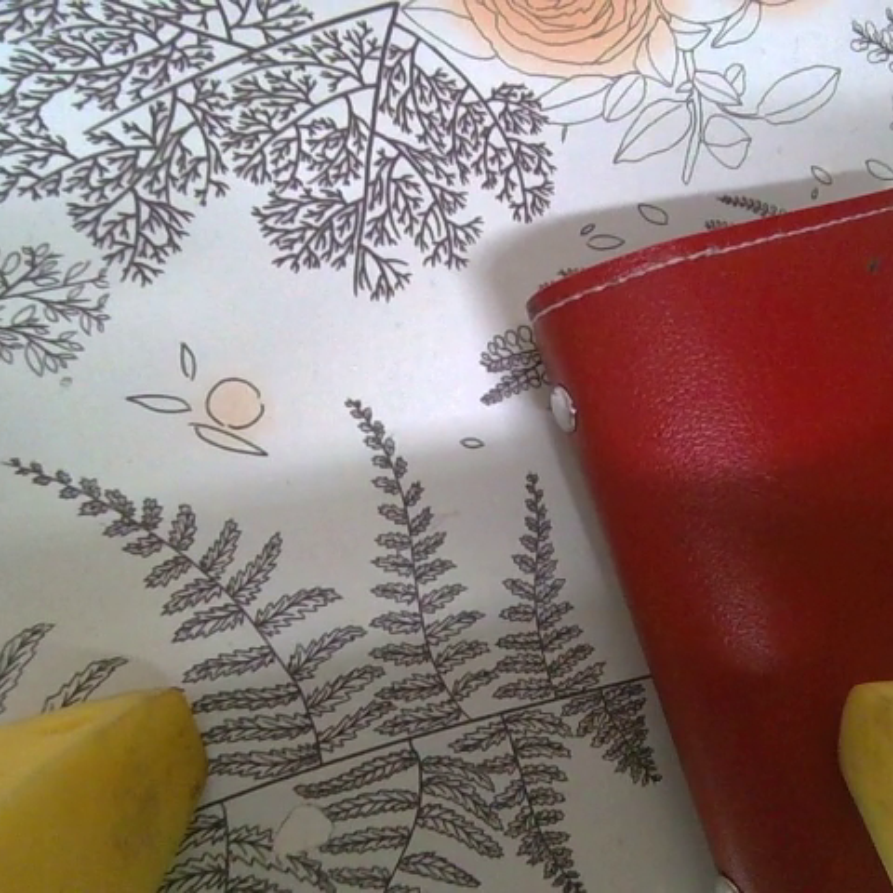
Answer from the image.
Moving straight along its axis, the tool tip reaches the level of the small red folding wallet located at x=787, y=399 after 2.3 centimetres.
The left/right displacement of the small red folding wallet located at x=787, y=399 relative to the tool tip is 3.4 centimetres right.
